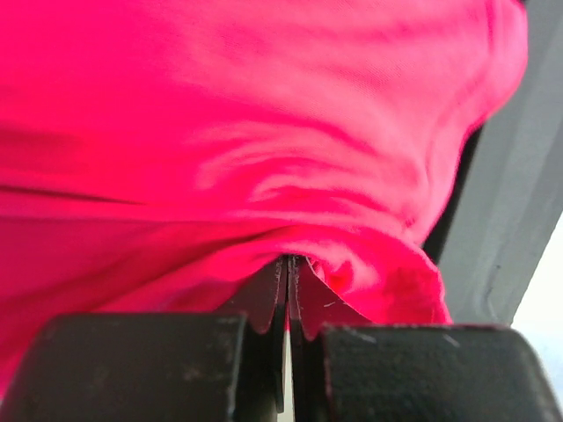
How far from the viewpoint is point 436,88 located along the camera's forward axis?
14.9 centimetres

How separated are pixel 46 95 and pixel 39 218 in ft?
0.120

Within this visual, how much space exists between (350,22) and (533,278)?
262 mm

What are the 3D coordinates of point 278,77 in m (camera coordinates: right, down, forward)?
(-0.003, -0.046, 0.118)

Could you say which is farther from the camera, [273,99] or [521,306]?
[521,306]

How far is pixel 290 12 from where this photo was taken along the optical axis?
0.372ft

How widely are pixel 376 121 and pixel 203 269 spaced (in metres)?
0.089

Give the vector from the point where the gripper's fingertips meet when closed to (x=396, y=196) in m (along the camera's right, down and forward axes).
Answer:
(0.048, -0.026, 0.005)

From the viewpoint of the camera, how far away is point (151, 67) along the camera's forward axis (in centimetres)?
10.1

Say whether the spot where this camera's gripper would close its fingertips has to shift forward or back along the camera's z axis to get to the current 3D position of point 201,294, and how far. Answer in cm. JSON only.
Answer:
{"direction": "back", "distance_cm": 2.4}

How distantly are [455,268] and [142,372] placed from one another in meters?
0.227

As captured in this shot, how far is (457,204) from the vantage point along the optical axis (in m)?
0.199

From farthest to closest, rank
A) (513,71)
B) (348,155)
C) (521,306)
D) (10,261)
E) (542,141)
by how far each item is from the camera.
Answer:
(521,306) → (542,141) → (513,71) → (348,155) → (10,261)

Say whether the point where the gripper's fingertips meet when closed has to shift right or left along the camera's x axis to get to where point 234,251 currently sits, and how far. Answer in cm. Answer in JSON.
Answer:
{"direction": "left", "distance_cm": 2.0}

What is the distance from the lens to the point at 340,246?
140mm

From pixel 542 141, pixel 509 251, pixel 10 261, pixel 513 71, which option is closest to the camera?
pixel 10 261

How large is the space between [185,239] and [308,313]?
0.062 m

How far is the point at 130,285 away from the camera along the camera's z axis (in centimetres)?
12.1

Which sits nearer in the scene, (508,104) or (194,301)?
(194,301)

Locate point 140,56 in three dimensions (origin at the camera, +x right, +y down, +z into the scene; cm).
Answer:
(-4.2, -4.5, 9.9)

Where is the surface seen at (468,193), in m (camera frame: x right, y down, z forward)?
(0.106, -0.010, 0.198)

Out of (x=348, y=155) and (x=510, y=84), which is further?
(x=510, y=84)

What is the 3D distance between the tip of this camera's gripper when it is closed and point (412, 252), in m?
0.055

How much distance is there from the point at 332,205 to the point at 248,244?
3.7 cm

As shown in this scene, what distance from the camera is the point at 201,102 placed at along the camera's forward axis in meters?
0.110

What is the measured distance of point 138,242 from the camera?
11.8 cm

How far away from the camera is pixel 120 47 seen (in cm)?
9.7
